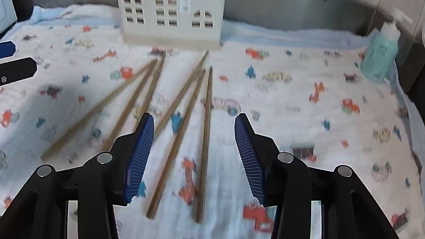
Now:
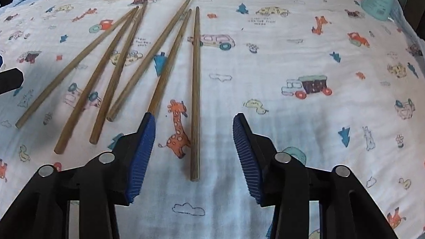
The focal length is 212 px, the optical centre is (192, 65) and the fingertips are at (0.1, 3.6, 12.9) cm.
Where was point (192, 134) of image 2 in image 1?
[200, 186]
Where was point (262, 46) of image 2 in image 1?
[264, 114]
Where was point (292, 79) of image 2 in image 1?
[285, 146]
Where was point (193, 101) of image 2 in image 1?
[202, 159]
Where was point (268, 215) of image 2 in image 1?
out of view
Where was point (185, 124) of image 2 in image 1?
[194, 178]
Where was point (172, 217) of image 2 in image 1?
out of view
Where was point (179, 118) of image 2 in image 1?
[190, 174]
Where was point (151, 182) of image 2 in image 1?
[165, 221]
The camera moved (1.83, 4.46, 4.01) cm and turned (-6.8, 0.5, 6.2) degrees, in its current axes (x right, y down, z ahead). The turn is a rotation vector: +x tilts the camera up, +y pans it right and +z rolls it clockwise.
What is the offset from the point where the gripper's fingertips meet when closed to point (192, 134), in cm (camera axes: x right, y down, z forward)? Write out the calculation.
Same point in image 1: (200, 186)
Lens distortion: too large to triangulate
Depth ≈ 16.3 cm
Right of the camera ≈ 0.0 cm
Down from the camera ≈ 5.5 cm
Offset = (right, down, depth) - fingertips = (0.0, 5.5, 16.3) - (0.1, 3.6, 12.9) = (-0.1, 1.9, 3.4) cm
Between the fingers? no
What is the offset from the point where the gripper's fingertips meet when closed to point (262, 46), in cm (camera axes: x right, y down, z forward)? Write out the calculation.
Same point in image 1: (264, 114)
Lens distortion: too large to triangulate
Depth ≈ 23.7 cm
Right of the camera ≈ 8.2 cm
Down from the camera ≈ -2.2 cm
Offset = (right, down, depth) - fingertips = (8.2, -2.2, 23.7) - (0.1, 3.6, 12.9) = (8.1, -5.8, 10.8) cm
Between the fingers? no
